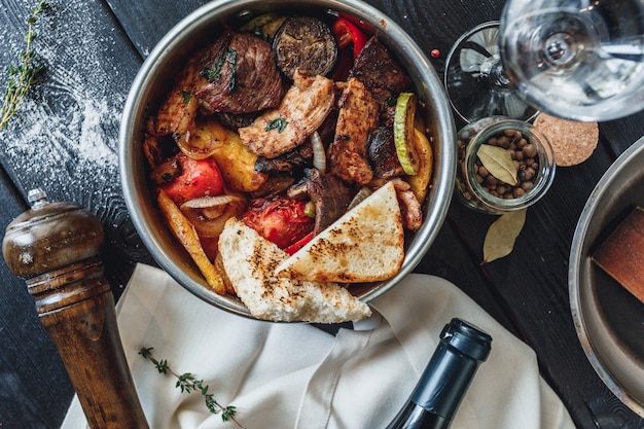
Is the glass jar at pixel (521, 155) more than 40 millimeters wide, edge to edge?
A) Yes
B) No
A
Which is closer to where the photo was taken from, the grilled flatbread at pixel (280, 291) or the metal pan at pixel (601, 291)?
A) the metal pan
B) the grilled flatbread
B
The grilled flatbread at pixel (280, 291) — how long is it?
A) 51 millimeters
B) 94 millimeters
B
